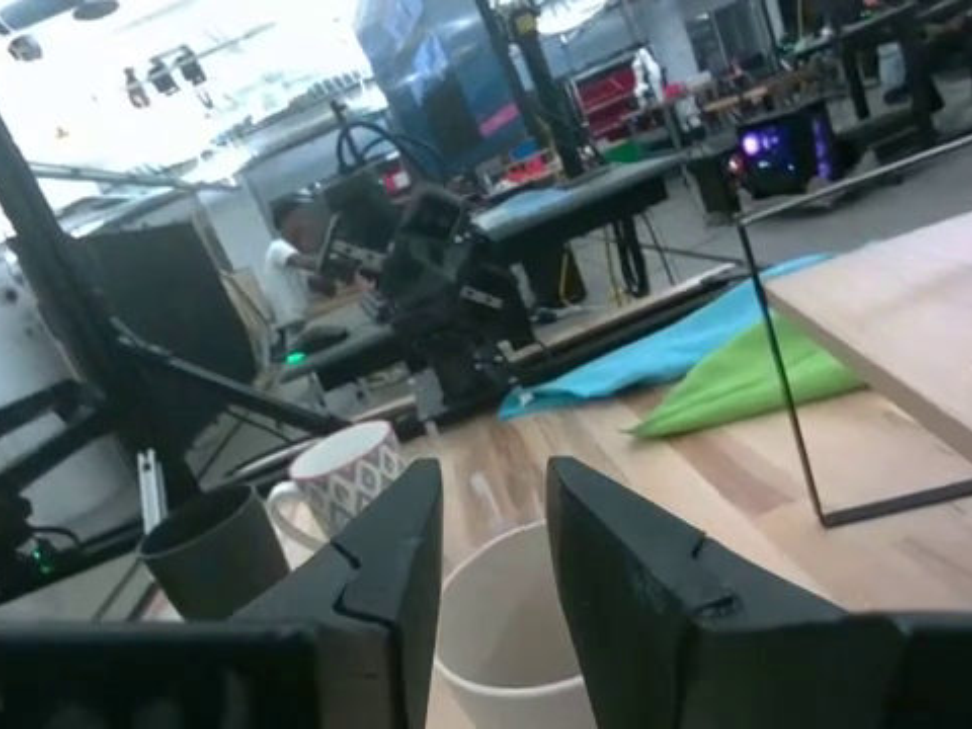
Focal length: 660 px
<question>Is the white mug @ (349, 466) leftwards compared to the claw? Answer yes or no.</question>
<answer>yes</answer>
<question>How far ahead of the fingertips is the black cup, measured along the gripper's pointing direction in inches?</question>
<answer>8.9in</answer>
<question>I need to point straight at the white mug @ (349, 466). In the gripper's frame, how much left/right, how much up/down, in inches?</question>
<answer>2.7in left and 6.7in down</answer>
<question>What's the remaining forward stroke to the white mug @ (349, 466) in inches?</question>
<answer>12.3in</answer>
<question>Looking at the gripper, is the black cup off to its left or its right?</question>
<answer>left</answer>
